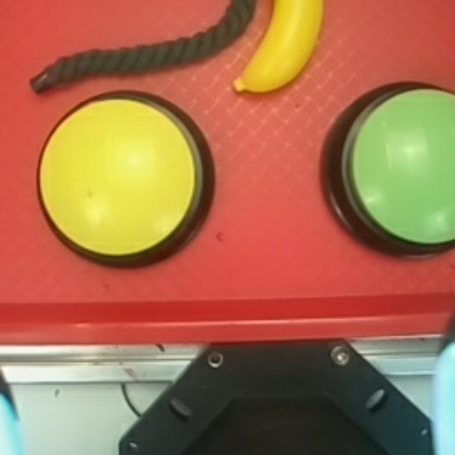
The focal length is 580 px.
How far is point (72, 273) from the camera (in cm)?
28.5
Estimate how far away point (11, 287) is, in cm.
28.6
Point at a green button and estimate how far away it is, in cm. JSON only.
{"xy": [419, 170], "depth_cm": 25.4}
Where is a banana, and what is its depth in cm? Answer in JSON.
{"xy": [282, 6], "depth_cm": 27.4}
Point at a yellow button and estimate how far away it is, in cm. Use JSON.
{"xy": [123, 177], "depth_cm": 25.7}
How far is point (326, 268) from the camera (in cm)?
28.1
